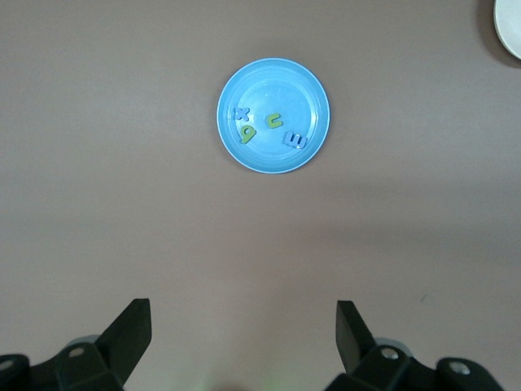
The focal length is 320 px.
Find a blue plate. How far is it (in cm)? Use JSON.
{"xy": [273, 81], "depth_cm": 56.6}
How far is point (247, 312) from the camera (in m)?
0.649
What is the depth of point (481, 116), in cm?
57.4
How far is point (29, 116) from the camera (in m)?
0.591
